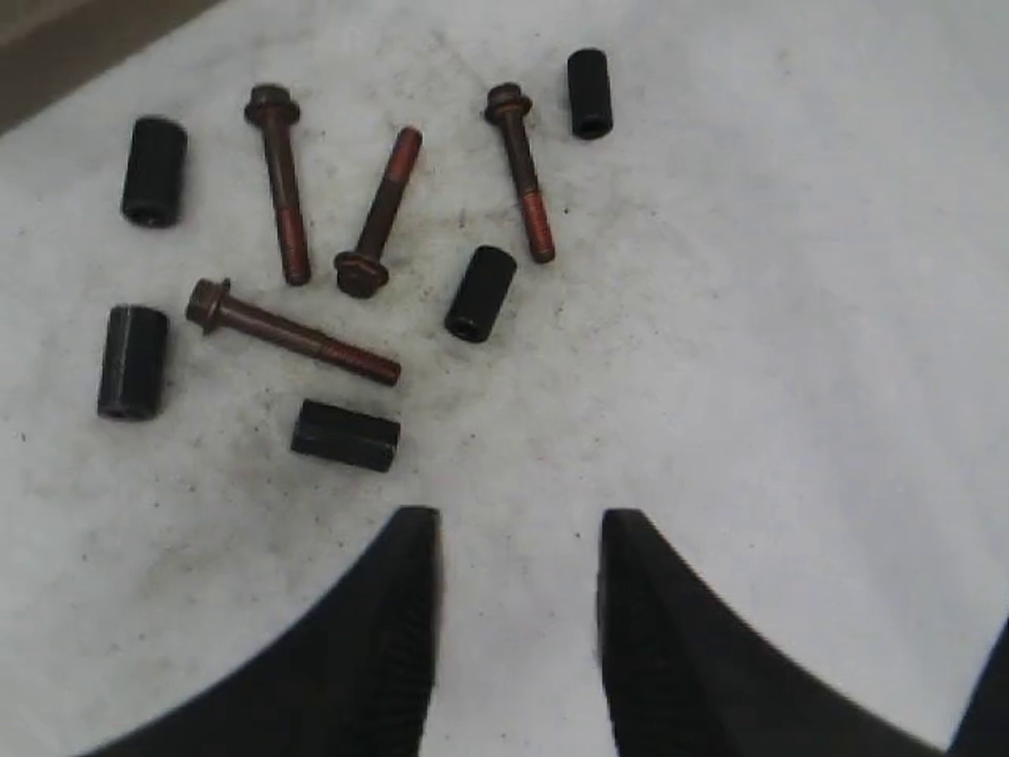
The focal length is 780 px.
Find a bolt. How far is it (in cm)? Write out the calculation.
Location: (295, 331)
Edge pixels: (189, 298), (374, 352)
Span in pixels = sqrt((374 - 189)^2 + (352 - 298)^2) = 193 px
Real span ≈ 6.4 cm
Depth = focal length * real span / span in pixels = 780 * 6.4 / 193 = 25.9 cm
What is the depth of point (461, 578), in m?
0.27
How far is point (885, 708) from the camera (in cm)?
29.6
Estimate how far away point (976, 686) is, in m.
0.31
